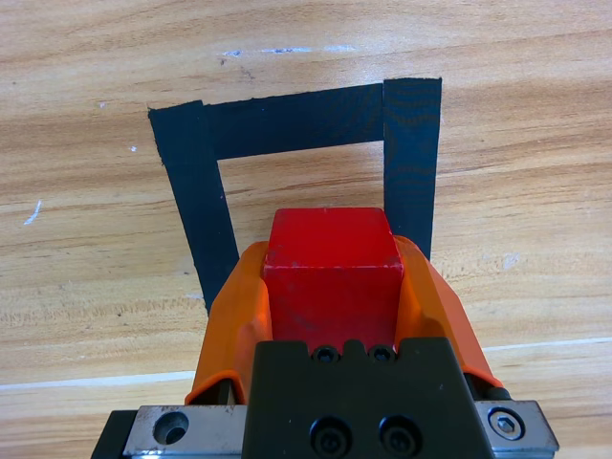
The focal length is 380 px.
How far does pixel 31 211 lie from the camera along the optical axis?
151 mm

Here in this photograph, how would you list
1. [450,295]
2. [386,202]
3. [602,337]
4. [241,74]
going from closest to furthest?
[450,295] → [241,74] → [386,202] → [602,337]

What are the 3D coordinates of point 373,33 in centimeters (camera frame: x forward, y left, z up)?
(12.1, -2.2, 6.4)

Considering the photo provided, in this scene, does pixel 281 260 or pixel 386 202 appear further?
pixel 386 202

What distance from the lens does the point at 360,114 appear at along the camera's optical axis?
0.133m

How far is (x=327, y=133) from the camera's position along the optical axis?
0.136 metres

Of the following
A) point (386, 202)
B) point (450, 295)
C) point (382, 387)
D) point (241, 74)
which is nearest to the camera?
point (382, 387)

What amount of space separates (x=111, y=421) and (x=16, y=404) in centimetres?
18.7

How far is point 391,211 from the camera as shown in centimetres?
15.2

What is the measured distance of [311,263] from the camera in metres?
0.110

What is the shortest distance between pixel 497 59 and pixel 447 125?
26mm

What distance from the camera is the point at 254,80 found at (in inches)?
5.03

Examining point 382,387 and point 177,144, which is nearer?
point 382,387

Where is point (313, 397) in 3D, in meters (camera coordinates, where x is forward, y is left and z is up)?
(0.068, -0.001, -0.030)

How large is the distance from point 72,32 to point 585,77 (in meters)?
0.172

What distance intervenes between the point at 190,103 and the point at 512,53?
110 millimetres

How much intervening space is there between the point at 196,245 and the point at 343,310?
74 mm

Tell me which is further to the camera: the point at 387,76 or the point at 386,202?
the point at 386,202

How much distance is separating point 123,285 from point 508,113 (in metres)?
0.172

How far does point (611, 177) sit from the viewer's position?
14.5 centimetres

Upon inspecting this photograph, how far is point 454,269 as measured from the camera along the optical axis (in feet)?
0.542

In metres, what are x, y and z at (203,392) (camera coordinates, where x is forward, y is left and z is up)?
(0.083, 0.023, -0.036)

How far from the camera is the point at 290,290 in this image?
0.113m
